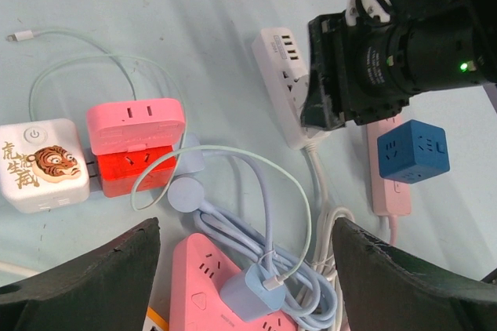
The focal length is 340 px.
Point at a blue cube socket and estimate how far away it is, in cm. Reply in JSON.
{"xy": [414, 160], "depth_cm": 39.7}
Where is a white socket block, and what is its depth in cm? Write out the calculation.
Location: (35, 147)
Edge pixels: (31, 123), (50, 208)
Apparent size = sqrt((50 - 31)**2 + (208 - 123)**2) = 87 px
True size ~ 6.8 cm
Depth = focal length * true size / apparent size = 340 * 6.8 / 87 = 26.6 cm
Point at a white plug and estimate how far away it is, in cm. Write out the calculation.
Location: (282, 66)
Edge pixels: (268, 28), (311, 143)
Apparent size = sqrt((311 - 268)**2 + (143 - 28)**2) = 123 px
True size ~ 16.2 cm
Depth = focal length * true size / apparent size = 340 * 16.2 / 123 = 44.8 cm
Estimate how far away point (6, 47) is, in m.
0.34
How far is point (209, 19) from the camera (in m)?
0.44
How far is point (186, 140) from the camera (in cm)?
35.5
